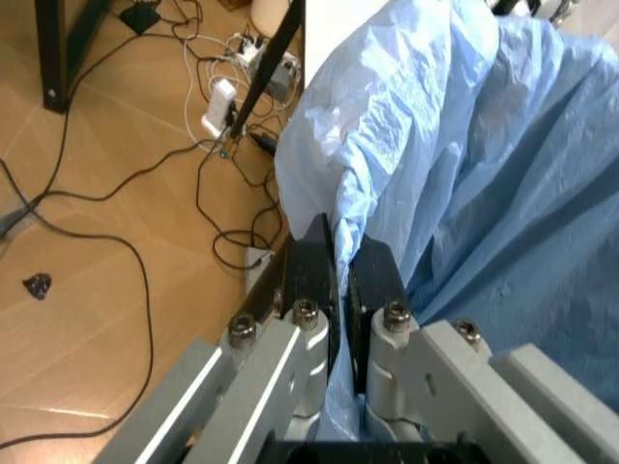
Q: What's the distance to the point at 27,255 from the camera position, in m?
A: 0.781
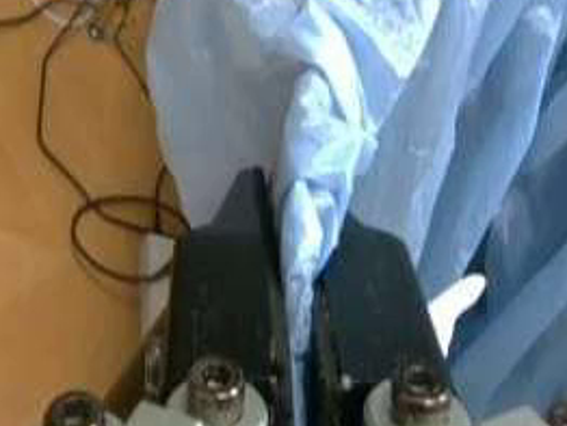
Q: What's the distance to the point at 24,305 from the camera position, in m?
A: 0.976
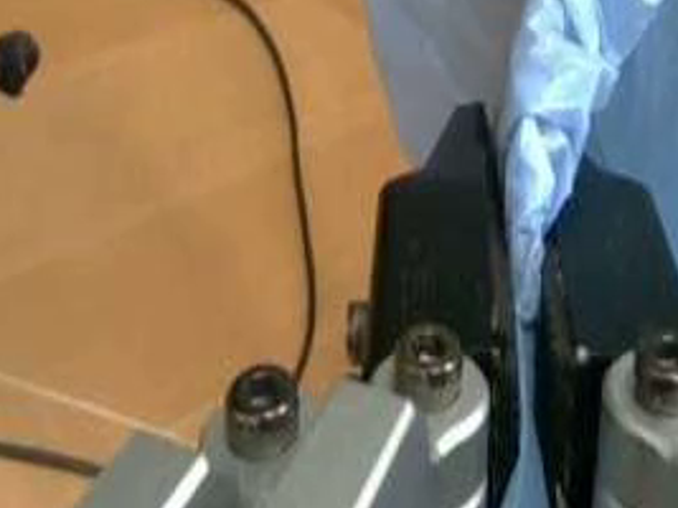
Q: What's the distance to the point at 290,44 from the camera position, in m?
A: 0.817
